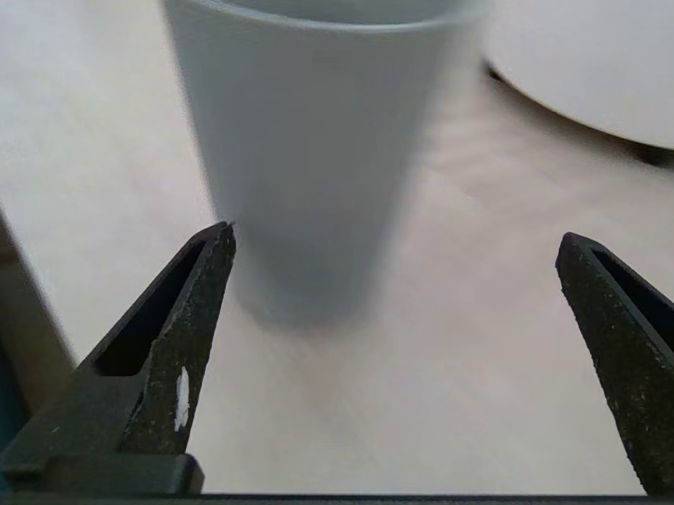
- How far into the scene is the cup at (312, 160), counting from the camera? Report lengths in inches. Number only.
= 4.5
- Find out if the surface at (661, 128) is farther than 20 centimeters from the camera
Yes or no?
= yes
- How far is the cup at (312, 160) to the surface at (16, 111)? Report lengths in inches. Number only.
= 8.8
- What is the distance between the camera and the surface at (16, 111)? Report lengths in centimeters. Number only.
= 25.5
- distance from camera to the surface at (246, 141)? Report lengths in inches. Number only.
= 4.5
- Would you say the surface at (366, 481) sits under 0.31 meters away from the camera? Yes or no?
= yes
